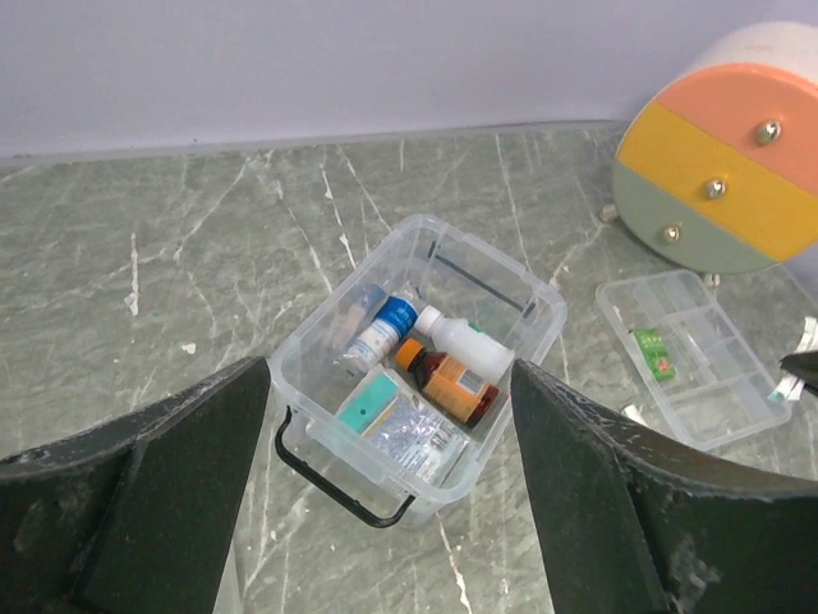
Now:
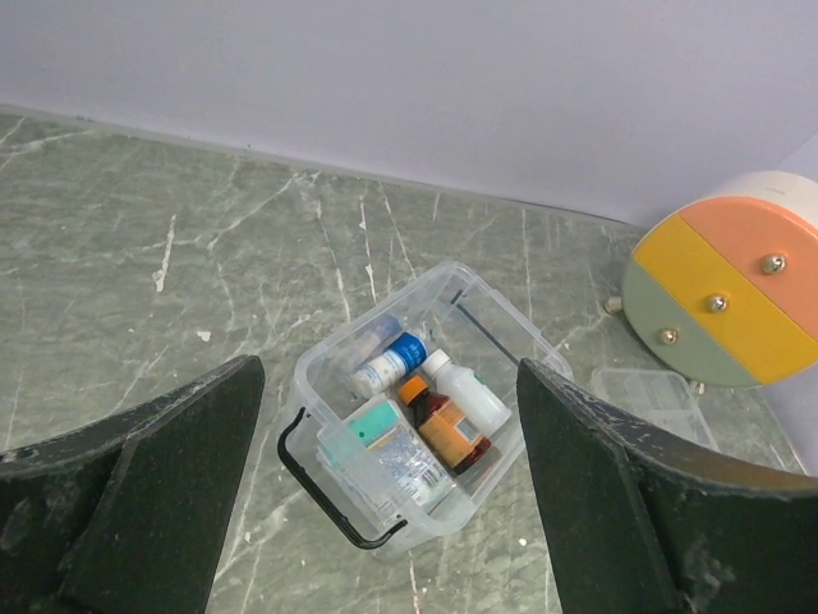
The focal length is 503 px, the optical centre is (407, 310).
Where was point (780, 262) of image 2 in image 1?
[775, 128]
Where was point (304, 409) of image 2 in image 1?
[290, 407]
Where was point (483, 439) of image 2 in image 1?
[489, 388]
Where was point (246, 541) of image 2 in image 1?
[272, 540]
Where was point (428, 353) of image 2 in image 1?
[418, 312]
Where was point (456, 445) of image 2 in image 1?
[462, 401]
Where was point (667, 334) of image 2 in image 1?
[670, 232]
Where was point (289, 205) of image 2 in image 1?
[248, 192]
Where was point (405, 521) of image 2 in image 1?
[413, 496]
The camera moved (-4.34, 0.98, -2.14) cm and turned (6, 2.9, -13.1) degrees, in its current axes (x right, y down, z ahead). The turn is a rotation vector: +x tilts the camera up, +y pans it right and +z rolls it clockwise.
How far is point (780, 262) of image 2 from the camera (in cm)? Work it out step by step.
Same point in image 1: (775, 128)
Lens distortion: small
Corrected for the turn = (775, 128) rotated by (-6, -2.9, 13.1) degrees = (753, 270)
Shift in x = 753 - 780 = -27 px
Pixels from centre = 753 - 407 = 346 px
Depth = (focal length * move right - pixels from centre * move ahead) / shift = (503 * (-4.34) - 346 * (-2.14)) / (-27) = (-2183.02 - (-740.44)) / (-27) = -1442.58 / (-27) = 53.4 cm
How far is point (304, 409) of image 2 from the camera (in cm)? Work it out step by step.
Same point in image 1: (290, 407)
Lens distortion: small
Corrected for the turn = (290, 407) rotated by (-6, -2.9, 13.1) degrees = (234, 431)
Shift in x = 234 - 304 = -70 px
Pixels from centre = 234 - 407 = -173 px
Depth = (focal length * move right - pixels from centre * move ahead) / shift = (503 * (-4.34) - (-173) * (-2.14)) / (-70) = (-2183.02 - 370.22) / (-70) = -2553.24 / (-70) = 36.5 cm
